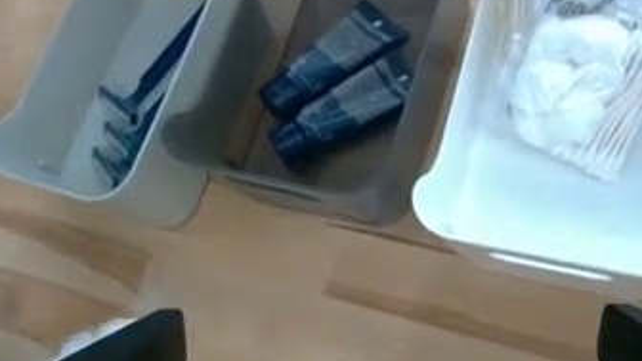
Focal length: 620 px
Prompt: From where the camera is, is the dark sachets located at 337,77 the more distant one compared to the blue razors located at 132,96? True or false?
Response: false

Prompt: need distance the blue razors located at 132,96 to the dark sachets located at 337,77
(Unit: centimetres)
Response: It's about 16.3 cm.

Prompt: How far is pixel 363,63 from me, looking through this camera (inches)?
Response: 16.5 in.

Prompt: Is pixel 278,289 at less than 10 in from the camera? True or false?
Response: false

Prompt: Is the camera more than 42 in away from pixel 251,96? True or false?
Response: false

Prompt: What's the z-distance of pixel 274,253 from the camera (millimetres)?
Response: About 403 mm from the camera.

